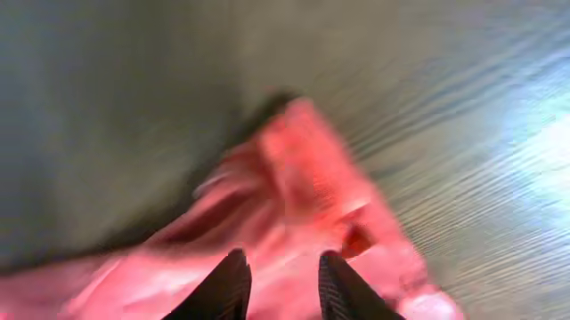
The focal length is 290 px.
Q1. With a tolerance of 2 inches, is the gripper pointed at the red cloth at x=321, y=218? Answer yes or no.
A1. Yes.

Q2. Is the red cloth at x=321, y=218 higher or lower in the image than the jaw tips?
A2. Higher.

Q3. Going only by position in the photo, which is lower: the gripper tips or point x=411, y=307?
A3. Point x=411, y=307.

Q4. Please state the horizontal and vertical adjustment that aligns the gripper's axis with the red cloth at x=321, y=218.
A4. Right: 0.9 inches and down: 1.0 inches.

